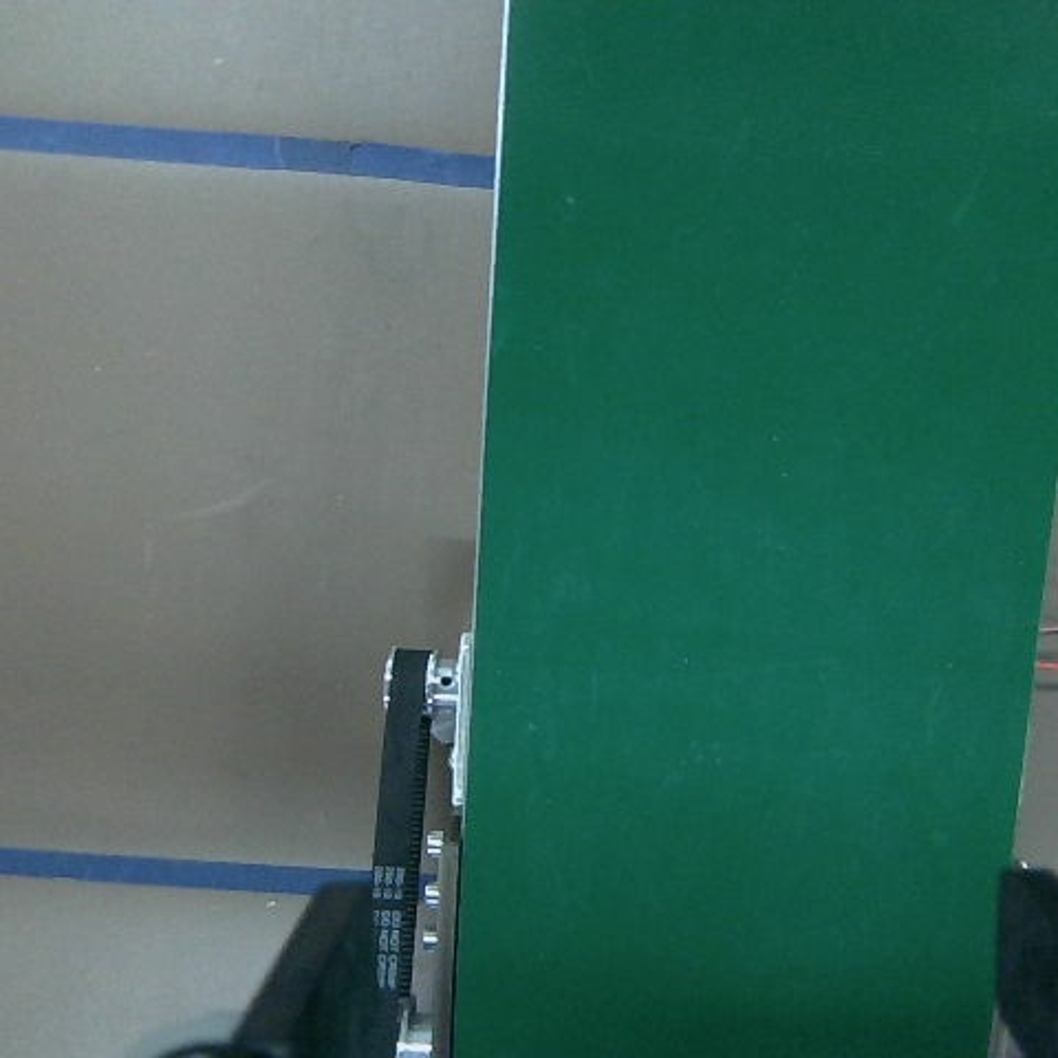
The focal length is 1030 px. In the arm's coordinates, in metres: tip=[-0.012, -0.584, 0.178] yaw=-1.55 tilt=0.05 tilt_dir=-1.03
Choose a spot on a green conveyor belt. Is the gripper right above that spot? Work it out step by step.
Green conveyor belt: pixel (792, 221)
Where the gripper would land: (632, 711)
Offset right in the image ≈ 0.043 m
Offset up in the image ≈ 0.125 m
Image right, in the arm's axes = (cos(yaw), sin(yaw)) = (cos(-1.55), sin(-1.55)) = (0.021, -1.000)
Image up, in the arm's axes = (-sin(yaw), cos(yaw)) = (1.000, 0.021)
Move = offset right * image right + offset up * image up = 0.043 * (0.021, -1.000) + 0.125 * (1.000, 0.021) = (0.126, -0.040) m
Target = tip + move = (-0.012, -0.584) + (0.126, -0.040) = (0.114, -0.624) m
Distance to move = sqrt(0.126^2 + (-0.040)^2) = 0.132 m
Lined up (within 0.02 m)? 0.132 >= 0.02, so no
